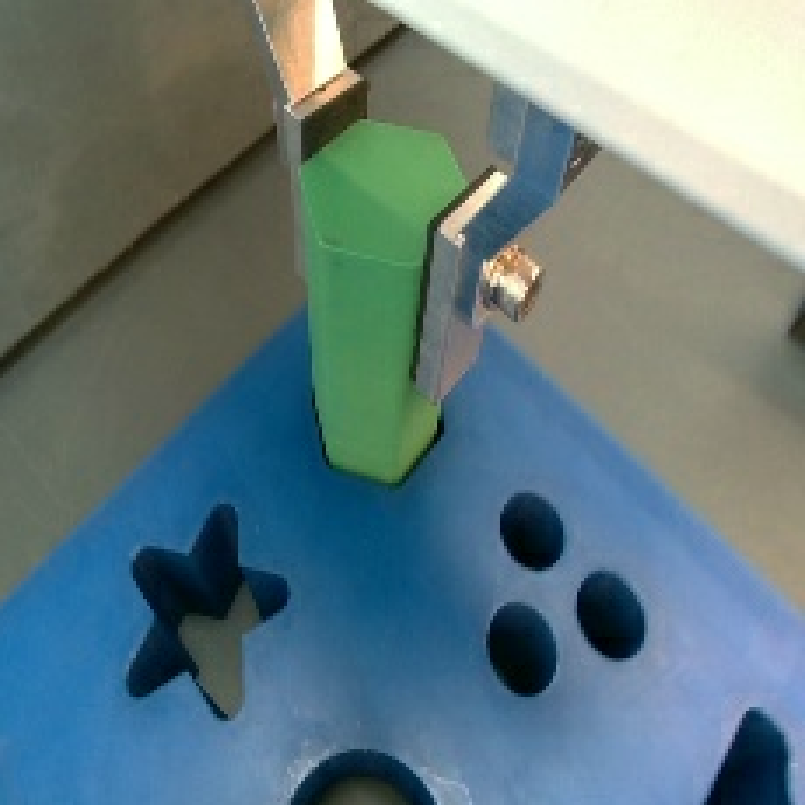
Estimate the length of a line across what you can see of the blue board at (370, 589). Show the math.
Physical span ≈ 20.6 cm
Opposite edges: (19, 589), (768, 589)
Span in pixels = 768 - 19 = 749 px
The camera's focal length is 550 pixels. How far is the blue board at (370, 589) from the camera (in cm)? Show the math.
Depth = focal length · physical span / span in pixels = 550 · 20.6 / 749 = 15.1 cm
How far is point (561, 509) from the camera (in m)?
0.158
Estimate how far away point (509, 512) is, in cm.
16.4
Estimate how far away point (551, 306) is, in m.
0.251
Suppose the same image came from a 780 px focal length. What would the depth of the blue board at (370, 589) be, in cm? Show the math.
Depth = focal length · physical span / span in pixels = 780 · 20.6 / 749 = 21.5 cm
